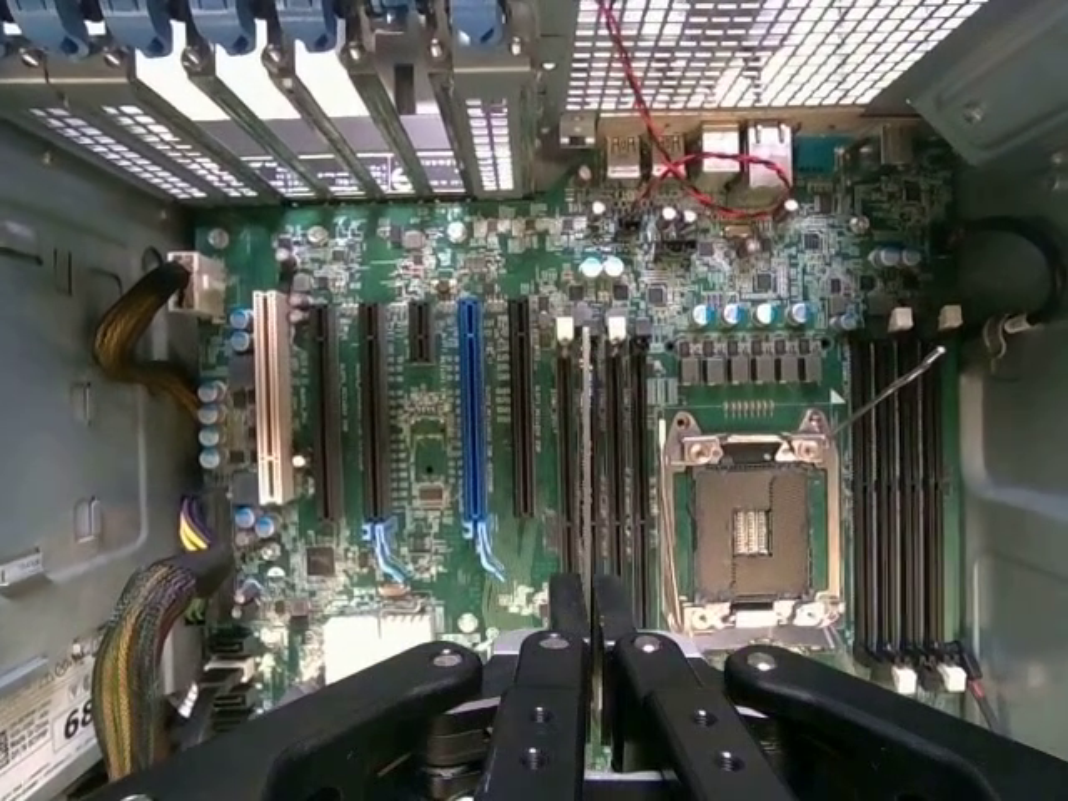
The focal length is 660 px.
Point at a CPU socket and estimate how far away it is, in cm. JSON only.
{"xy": [751, 526], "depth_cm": 27.5}
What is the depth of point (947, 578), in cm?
27.6
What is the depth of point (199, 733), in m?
0.262
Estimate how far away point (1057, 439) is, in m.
0.229
